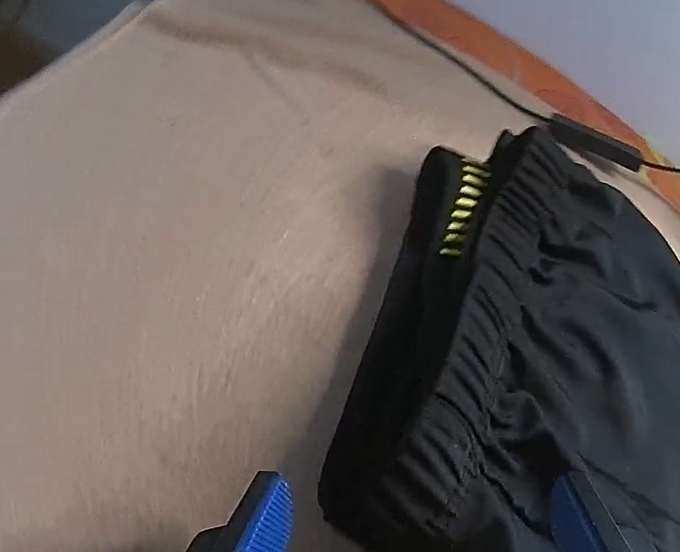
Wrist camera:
Which is nearest the camera out of the point at <404, 109> and the point at <104, 229>? Return JSON. -> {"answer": "point at <104, 229>"}
Can you tell how far the point at <44, 168> is from the camera? (Unit: centimeters) Return JSON. -> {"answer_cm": 17.7}
Depth check: is the point at <80, 541> in front of the point at <297, 397> from the camera's point of view? Return JSON. -> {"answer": true}
What is the depth value of the point at <540, 518>? (Unit: centimeters) Return JSON. -> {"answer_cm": 12.5}
What's the camera depth reading for the point at <515, 525>? (Unit: centimeters) Return JSON. -> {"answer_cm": 12.1}
